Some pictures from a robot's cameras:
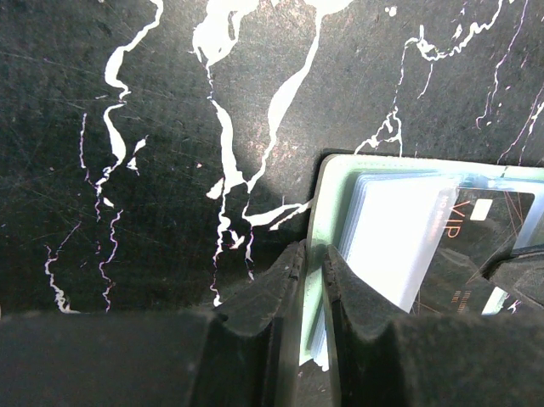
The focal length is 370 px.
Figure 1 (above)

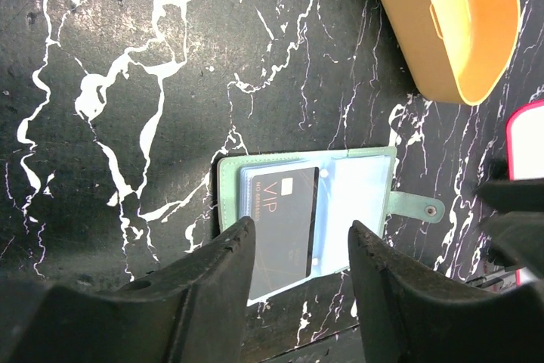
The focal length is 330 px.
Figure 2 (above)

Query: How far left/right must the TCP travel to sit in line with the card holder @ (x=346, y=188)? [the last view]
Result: Right 3.3 cm
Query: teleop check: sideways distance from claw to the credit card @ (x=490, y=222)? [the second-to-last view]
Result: Right 8.8 cm
